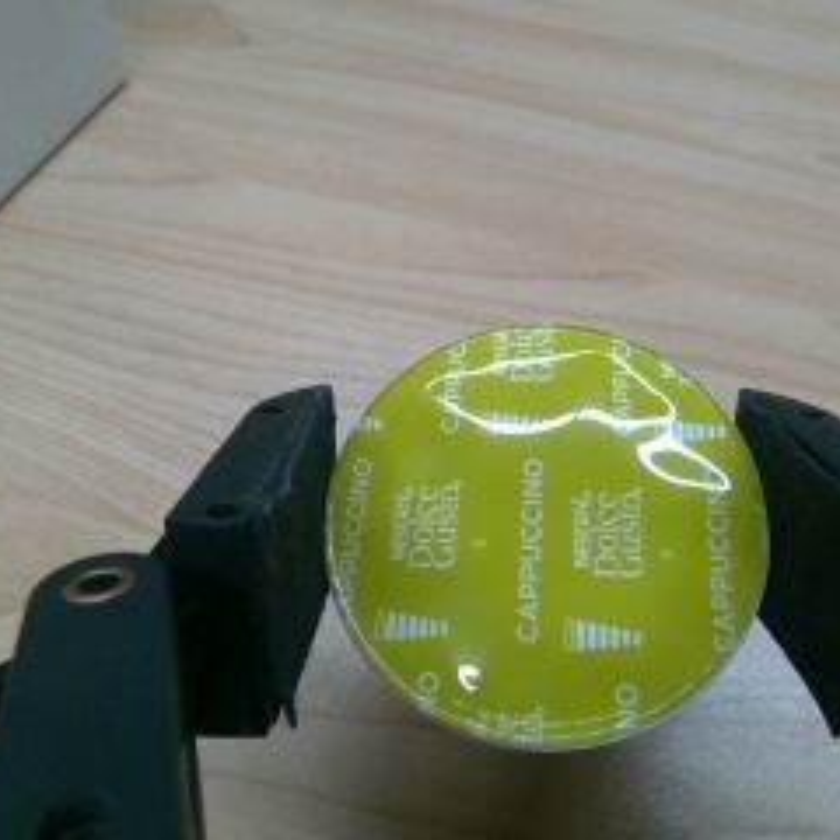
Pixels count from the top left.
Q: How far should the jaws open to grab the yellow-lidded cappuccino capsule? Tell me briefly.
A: roughly 0.050 m
